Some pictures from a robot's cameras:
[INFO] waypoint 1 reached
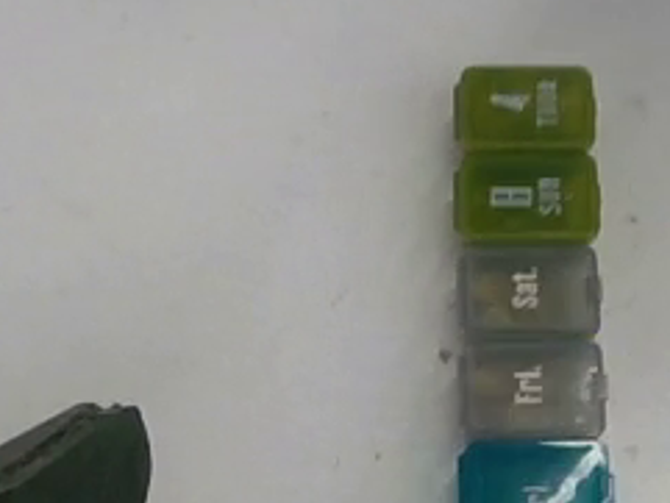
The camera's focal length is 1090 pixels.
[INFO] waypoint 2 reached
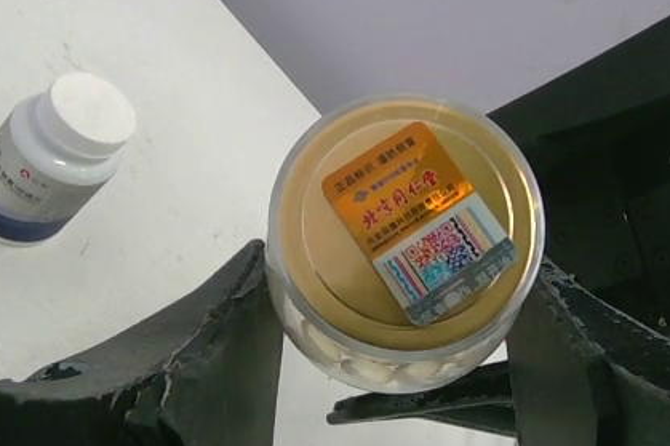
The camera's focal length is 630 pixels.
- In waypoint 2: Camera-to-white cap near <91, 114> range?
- 27.3 cm
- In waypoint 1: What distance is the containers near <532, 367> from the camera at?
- 29.6 cm
